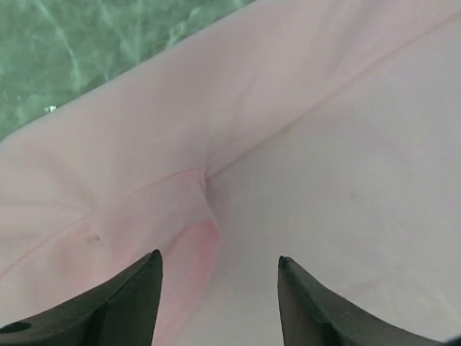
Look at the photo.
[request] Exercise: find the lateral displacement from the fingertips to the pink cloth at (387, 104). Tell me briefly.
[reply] Approximately 0.131 meters to the right.
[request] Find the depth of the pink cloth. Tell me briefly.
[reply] 0.302 meters from the camera.
